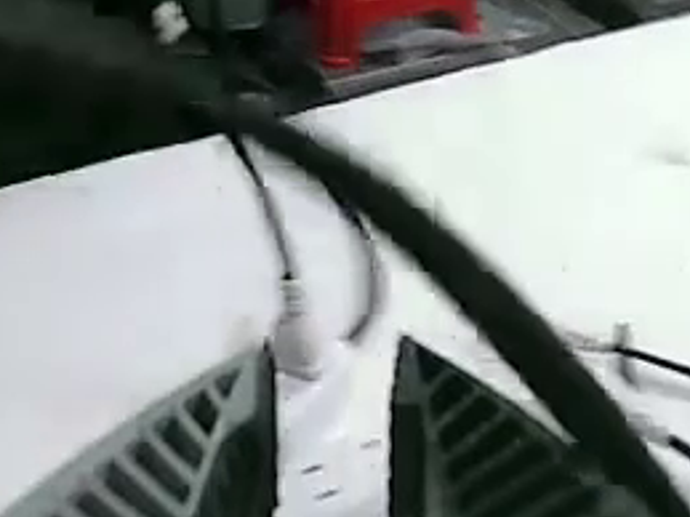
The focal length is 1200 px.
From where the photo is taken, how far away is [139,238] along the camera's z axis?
1.751ft

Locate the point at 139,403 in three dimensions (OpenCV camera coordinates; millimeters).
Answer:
(-75, 53, 446)

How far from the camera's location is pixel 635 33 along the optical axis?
67.5 centimetres

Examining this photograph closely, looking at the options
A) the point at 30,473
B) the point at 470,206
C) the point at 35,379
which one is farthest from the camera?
the point at 470,206

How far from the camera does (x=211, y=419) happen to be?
0.390 ft

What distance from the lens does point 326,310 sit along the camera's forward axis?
0.481 metres

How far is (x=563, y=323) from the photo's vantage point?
469 mm

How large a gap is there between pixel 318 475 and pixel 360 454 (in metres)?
0.015

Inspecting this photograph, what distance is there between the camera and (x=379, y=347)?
0.461m

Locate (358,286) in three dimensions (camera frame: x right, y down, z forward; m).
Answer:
(0.005, 0.011, 0.493)

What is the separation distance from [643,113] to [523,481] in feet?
1.702

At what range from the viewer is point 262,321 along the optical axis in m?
0.480

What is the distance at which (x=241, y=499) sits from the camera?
118 mm

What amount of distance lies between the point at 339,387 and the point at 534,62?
28.9cm

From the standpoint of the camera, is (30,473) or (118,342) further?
(118,342)

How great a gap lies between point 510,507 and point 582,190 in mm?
455

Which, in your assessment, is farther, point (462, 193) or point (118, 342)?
point (462, 193)

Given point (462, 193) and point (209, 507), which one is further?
point (462, 193)

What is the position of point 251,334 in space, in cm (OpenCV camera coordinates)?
(-3.6, 2.9, 47.5)

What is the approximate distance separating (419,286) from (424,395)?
370 millimetres

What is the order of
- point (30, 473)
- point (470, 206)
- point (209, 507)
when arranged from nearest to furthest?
point (209, 507), point (30, 473), point (470, 206)

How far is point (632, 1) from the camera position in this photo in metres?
2.541

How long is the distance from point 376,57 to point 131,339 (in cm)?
197.0
